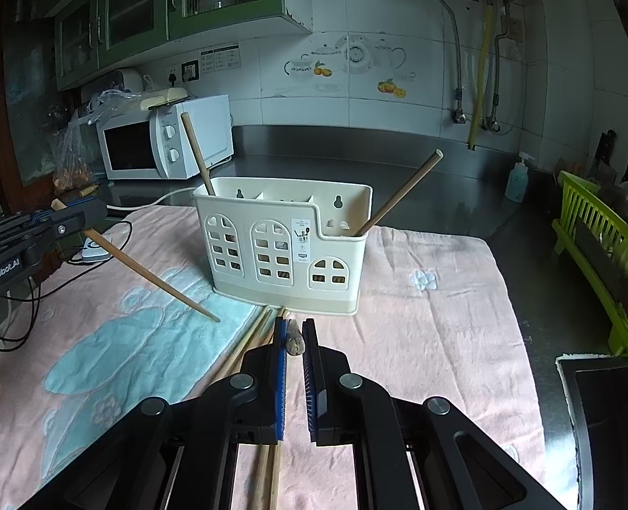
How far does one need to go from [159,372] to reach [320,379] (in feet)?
0.848

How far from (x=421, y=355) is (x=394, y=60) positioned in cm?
92.7

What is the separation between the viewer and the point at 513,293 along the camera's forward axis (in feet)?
1.270

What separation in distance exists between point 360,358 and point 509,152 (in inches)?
38.77

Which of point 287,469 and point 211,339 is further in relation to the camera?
point 211,339

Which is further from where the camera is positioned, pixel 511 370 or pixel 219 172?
pixel 219 172

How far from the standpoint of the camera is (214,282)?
393 mm

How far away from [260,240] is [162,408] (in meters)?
0.248

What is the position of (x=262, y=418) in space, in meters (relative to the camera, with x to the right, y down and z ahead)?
(-0.013, 0.044, 0.068)

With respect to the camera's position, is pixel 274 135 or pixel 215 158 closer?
pixel 215 158

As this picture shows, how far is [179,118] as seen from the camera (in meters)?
0.688

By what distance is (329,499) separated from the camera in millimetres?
165

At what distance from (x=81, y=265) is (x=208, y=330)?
0.336m

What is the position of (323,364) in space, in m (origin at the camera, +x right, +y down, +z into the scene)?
(0.003, 0.036, 0.091)

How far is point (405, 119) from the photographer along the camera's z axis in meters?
0.889

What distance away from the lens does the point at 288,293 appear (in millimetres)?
335

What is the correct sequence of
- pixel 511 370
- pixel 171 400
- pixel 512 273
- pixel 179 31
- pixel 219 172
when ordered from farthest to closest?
pixel 219 172
pixel 179 31
pixel 512 273
pixel 511 370
pixel 171 400

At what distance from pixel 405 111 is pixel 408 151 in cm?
14.6

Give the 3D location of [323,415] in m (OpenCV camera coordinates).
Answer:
(0.003, 0.044, 0.070)

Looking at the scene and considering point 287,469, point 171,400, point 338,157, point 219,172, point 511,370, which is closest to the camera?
point 287,469

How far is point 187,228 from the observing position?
52.2 cm

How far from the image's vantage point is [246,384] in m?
0.075

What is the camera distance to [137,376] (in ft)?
0.815
